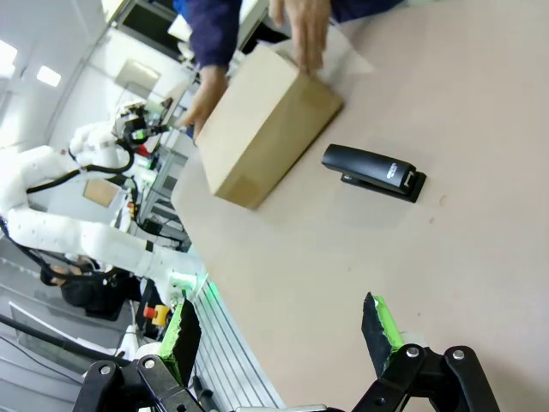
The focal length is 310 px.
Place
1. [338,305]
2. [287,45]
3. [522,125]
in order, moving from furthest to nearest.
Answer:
1. [287,45]
2. [338,305]
3. [522,125]

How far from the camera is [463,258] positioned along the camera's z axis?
0.237 metres

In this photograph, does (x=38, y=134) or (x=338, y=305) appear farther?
(x=38, y=134)

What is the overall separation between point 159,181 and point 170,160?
200 mm

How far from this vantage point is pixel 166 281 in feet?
3.051

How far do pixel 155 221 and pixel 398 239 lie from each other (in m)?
2.326

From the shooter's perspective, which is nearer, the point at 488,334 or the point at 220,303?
the point at 488,334

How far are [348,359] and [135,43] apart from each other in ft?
20.712

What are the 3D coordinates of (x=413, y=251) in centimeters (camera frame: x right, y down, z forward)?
(13.4, 3.7, 28.3)

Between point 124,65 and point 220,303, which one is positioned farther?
point 124,65

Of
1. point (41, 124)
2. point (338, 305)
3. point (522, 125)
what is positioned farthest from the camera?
point (41, 124)

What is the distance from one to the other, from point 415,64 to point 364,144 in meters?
0.137

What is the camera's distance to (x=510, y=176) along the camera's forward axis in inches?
8.68

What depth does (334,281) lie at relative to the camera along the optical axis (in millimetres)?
351

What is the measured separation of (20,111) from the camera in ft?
9.303

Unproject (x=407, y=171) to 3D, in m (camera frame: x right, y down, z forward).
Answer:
(0.130, -0.041, 0.287)

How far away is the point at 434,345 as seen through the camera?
0.227m

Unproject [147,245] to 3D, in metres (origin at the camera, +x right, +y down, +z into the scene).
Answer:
(-0.388, 0.100, 0.896)

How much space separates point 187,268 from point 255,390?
1.616 feet

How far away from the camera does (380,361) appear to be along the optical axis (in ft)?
0.341

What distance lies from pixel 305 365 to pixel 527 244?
0.266 meters

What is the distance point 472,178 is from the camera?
254 mm

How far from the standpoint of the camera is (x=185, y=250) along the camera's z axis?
2526 millimetres
